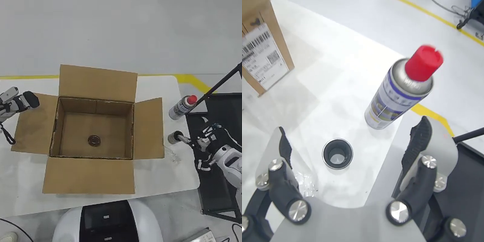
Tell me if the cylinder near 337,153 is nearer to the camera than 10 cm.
nope
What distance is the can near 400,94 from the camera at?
about 17.5 cm
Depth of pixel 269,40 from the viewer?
about 22.0 cm
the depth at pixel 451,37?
about 160.2 cm
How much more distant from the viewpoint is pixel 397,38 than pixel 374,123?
about 109.9 cm
